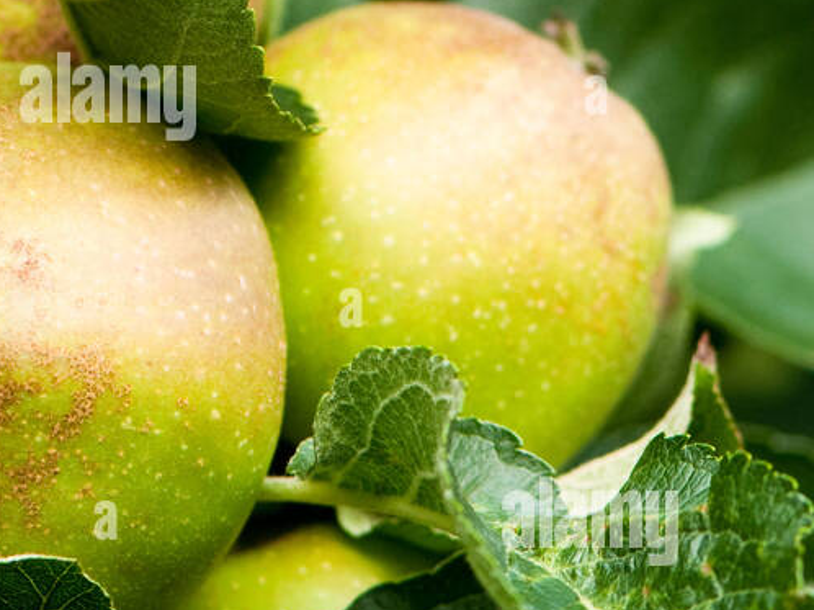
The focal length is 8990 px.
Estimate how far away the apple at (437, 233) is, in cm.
88.5
